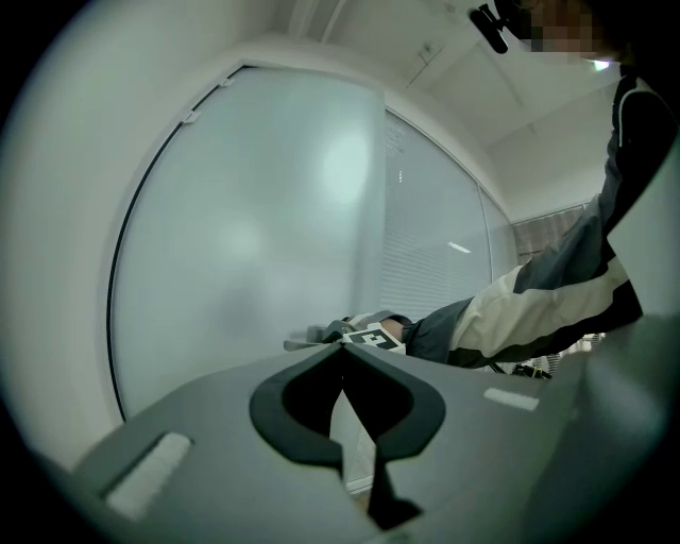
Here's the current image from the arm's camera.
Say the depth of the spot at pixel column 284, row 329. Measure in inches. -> 17.4 in
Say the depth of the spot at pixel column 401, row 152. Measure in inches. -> 27.7 in
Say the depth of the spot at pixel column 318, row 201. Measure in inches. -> 20.5 in
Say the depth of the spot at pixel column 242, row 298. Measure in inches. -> 16.1 in
